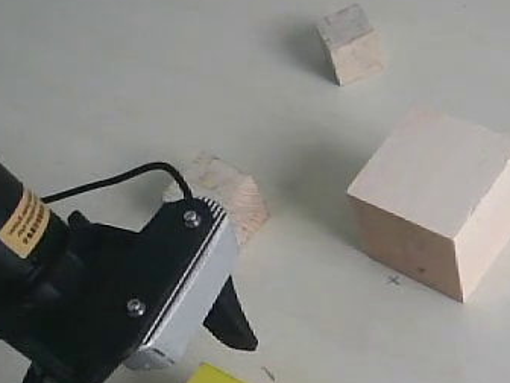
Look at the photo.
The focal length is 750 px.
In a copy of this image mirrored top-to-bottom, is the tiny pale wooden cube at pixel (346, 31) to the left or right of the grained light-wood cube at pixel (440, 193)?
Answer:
Left.
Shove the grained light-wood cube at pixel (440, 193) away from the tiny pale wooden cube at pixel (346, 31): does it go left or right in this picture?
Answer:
Right.
